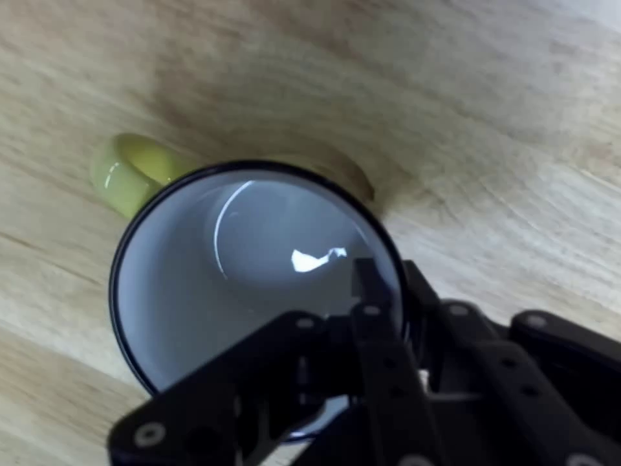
Operator: Give the depth of the mug at 273,226 relative to the camera. Tell me briefly.
Robot: Looks like 208 millimetres.
Operator: Need the farther of the point at 299,242 and the point at 598,342 from the camera. Tell me briefly.
Robot: the point at 299,242
Operator: Say whether the point at 152,374 sits closer to the lens than the point at 74,252 does.
Robot: yes
Operator: Quick one: depth of the point at 416,156? Answer in a sentence.
Robot: Its depth is about 214 millimetres.
